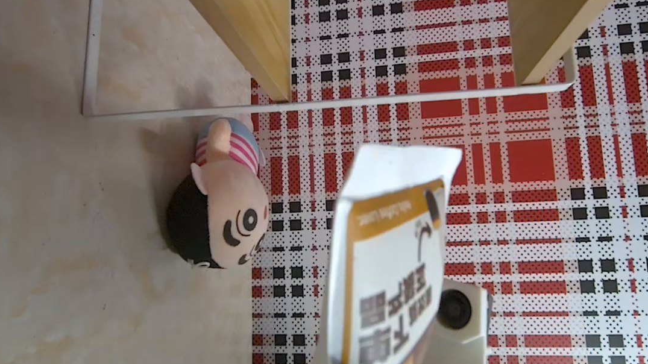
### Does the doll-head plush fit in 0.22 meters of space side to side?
yes

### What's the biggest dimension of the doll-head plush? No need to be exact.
Along its longest axis, the doll-head plush measures 0.16 meters.

